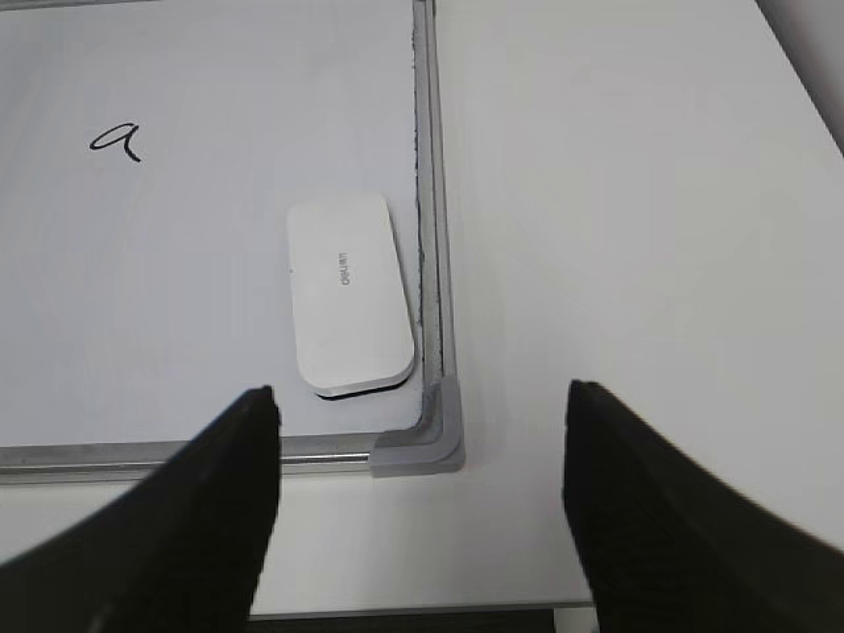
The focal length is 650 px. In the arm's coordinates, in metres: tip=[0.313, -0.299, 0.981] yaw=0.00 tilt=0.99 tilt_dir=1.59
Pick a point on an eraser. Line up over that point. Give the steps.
Eraser: at (350, 292)
Going straight down, the gripper lands at: (423, 590)
Offset right in the image ≈ -0.040 m
Offset up in the image ≈ 0.156 m
Image right, in the arm's axes = (cos(yaw), sin(yaw)) = (cos(0.00), sin(0.00)) = (1.000, 0.000)
Image up, in the arm's axes = (-sin(yaw), cos(yaw)) = (0.000, 1.000)
Move = offset right × image right + offset up × image up = -0.040 × (1.000, 0.000) + 0.156 × (0.000, 1.000) = (-0.040, 0.156) m
Target = tip + move = (0.313, -0.299) + (-0.040, 0.156) = (0.273, -0.143) m
Length of the move = √((-0.040)² + 0.156²) = 0.161 m
Lined up before moving (within 0.02 m)? 0.161 ≥ 0.02, so no
